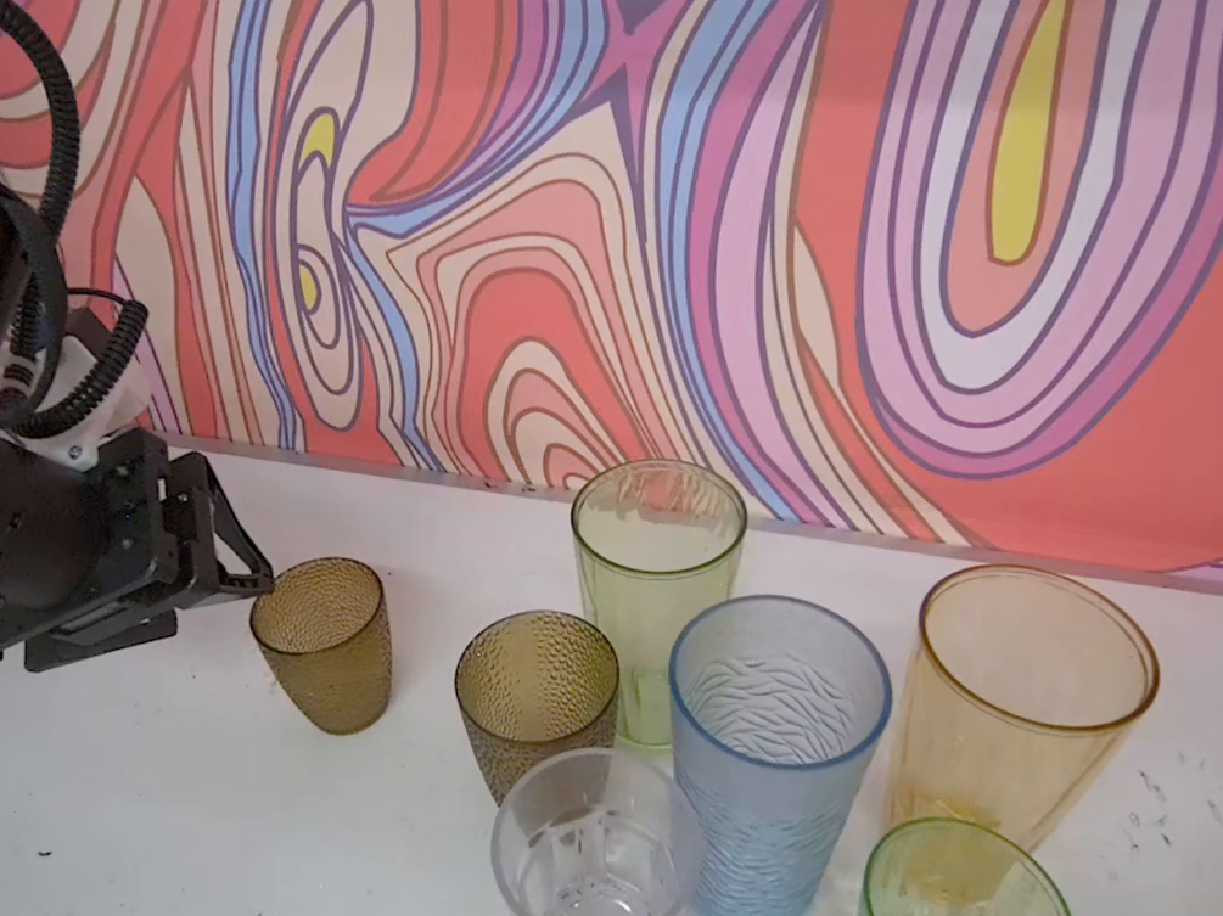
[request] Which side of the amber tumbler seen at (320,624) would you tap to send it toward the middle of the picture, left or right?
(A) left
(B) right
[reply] A
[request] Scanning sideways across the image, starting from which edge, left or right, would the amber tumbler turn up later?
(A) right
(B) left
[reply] A
